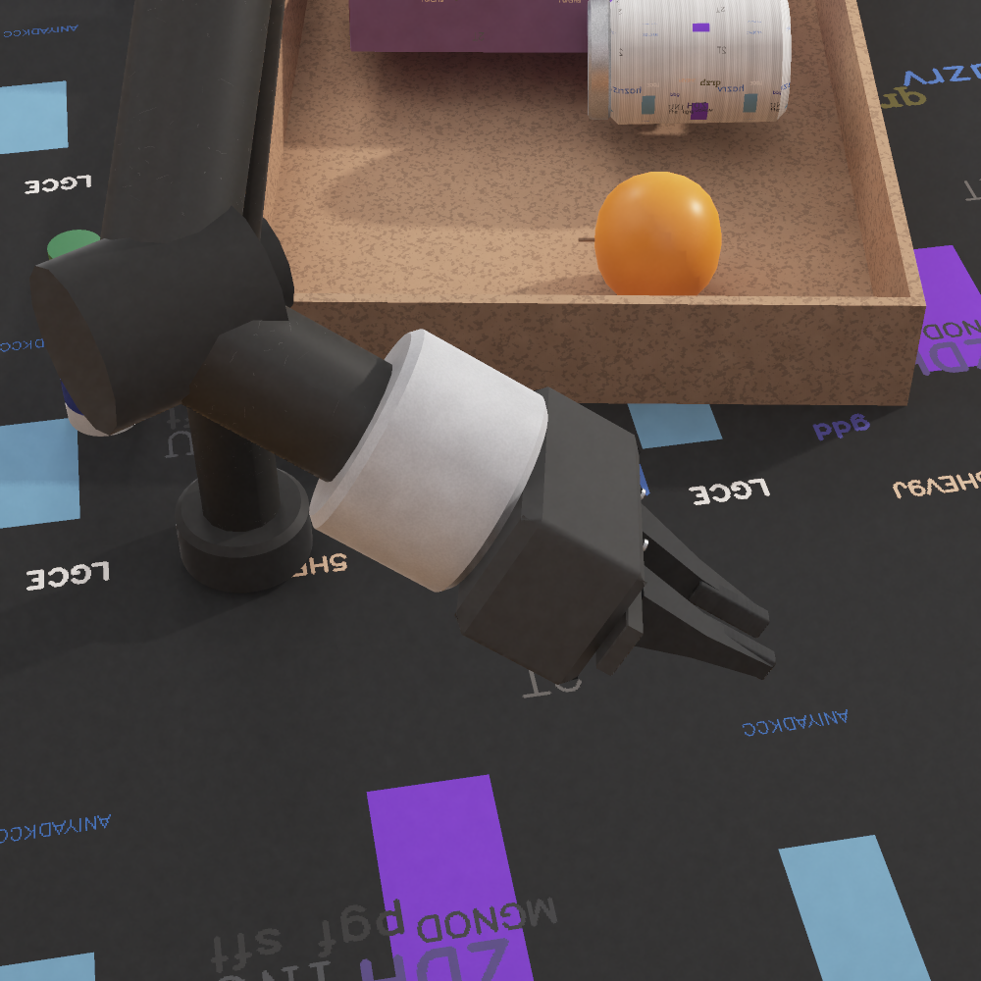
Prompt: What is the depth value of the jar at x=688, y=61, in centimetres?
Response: 125.2

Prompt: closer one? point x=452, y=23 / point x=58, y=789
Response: point x=58, y=789

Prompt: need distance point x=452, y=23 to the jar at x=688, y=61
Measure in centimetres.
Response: 17.6

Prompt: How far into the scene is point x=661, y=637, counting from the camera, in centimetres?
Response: 60.8

